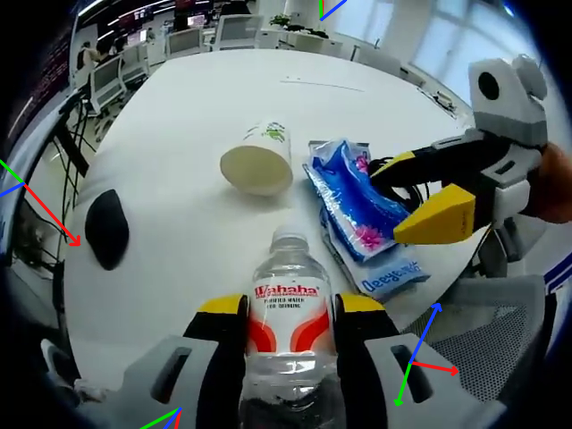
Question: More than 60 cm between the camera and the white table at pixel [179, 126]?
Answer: Nope

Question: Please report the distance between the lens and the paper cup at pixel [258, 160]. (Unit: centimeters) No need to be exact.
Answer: Maybe 17 cm.

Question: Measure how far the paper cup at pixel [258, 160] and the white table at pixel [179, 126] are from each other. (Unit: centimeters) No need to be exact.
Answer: Roughly 21 cm in a straight line.

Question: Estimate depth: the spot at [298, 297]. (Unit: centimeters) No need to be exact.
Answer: Around 9 cm.

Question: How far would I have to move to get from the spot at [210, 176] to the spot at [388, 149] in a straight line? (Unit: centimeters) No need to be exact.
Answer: Best guess: 32 cm.

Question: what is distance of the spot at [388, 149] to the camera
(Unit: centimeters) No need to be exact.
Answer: Somewhere near 32 cm.

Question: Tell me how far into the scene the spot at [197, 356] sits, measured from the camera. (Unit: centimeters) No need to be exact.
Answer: It's roughly 5 cm from the lens.

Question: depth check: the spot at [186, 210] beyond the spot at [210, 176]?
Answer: Nope

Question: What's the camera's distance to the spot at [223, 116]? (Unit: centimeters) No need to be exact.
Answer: Maybe 29 cm.

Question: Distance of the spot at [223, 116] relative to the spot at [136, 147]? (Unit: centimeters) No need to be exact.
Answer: Roughly 17 cm in a straight line.

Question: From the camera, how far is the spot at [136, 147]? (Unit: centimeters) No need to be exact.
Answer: It's about 22 cm away.

